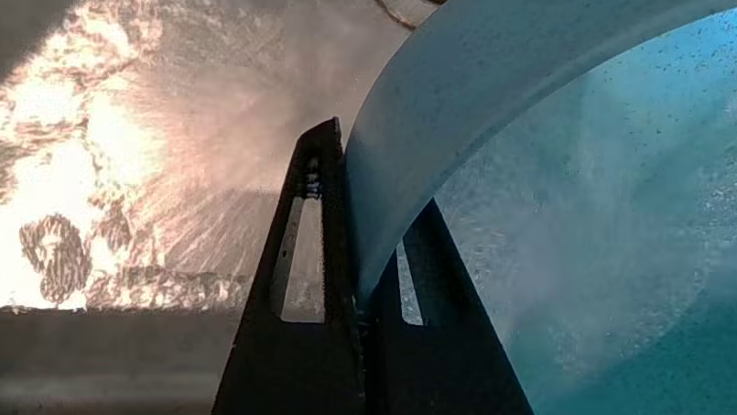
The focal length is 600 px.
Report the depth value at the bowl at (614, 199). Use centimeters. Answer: Looking through the camera, the bowl at (614, 199) is about 17.1cm away.
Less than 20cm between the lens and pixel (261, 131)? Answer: no
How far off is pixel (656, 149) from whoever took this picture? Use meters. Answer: The estimated depth of pixel (656, 149) from the camera is 0.164m.
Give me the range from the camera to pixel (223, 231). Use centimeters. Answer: The distance from the camera to pixel (223, 231) is 28.2cm.
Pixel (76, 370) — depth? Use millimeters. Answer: The z-distance from the camera to pixel (76, 370) is 280mm.
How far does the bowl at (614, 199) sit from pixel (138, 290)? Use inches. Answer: The distance of pixel (138, 290) from the bowl at (614, 199) is about 8.3in.
